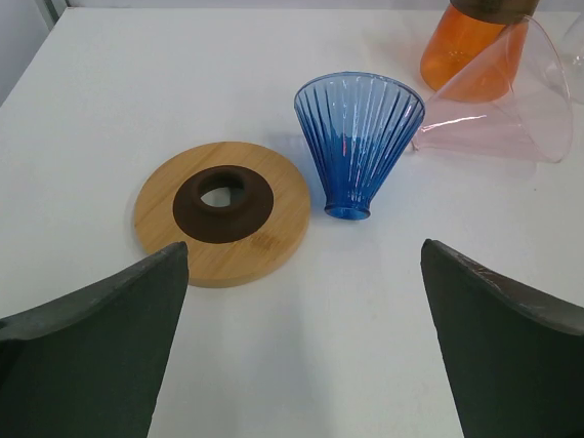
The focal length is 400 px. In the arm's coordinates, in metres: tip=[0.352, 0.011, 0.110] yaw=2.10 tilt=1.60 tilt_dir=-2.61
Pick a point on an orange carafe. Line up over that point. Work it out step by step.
Orange carafe: at (481, 31)
Going straight down, the gripper lands at: (303, 352)
Offset right in the picture ~ 0.148 m
Offset up in the picture ~ 0.240 m
Picture right, in the arm's axes = (cos(yaw), sin(yaw)) = (cos(2.10), sin(2.10)) = (-0.505, 0.863)
Picture up, in the arm's axes = (-sin(yaw), cos(yaw)) = (-0.863, -0.505)
Move = offset right * picture right + offset up * picture up = 0.148 * (-0.505, 0.863) + 0.240 * (-0.863, -0.505) = (-0.282, 0.007) m
Target = tip + move = (0.352, 0.011) + (-0.282, 0.007) = (0.070, 0.018) m
Distance to move = sqrt((-0.282)**2 + 0.007**2) = 0.282 m
Lined up to begin with (within 0.02 m)? 0.282 >= 0.02, so no
